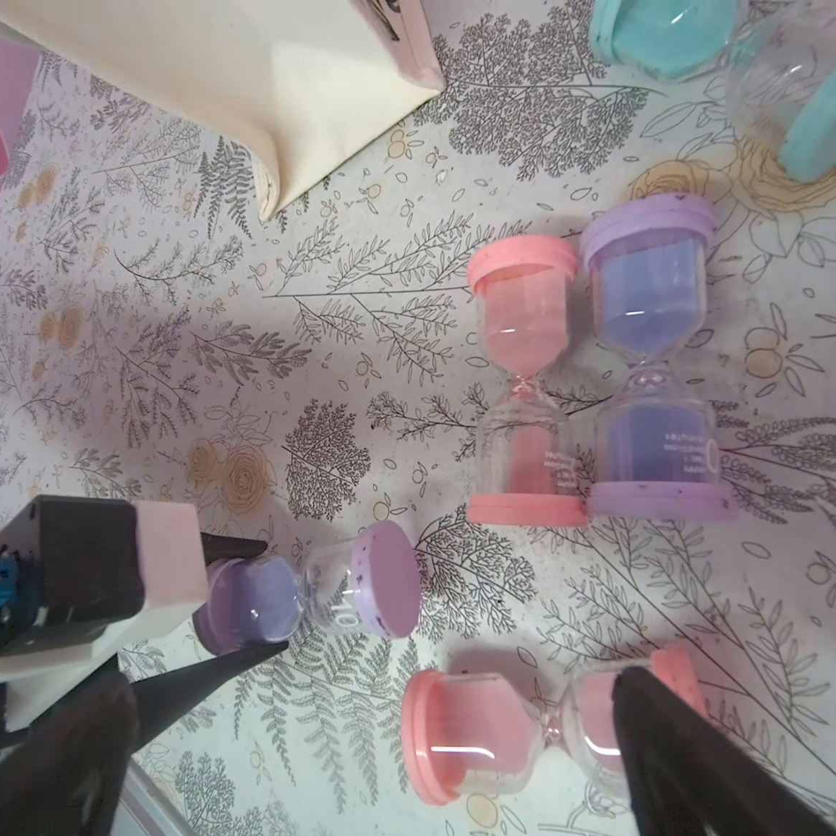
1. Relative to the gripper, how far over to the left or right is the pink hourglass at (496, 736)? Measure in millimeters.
right 45
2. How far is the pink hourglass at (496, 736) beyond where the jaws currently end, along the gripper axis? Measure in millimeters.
48
